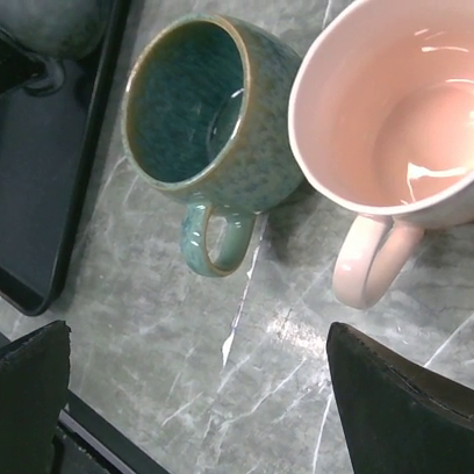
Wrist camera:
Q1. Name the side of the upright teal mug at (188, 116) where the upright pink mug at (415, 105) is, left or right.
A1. Right.

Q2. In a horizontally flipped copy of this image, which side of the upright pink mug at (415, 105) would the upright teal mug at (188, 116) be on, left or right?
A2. Right.

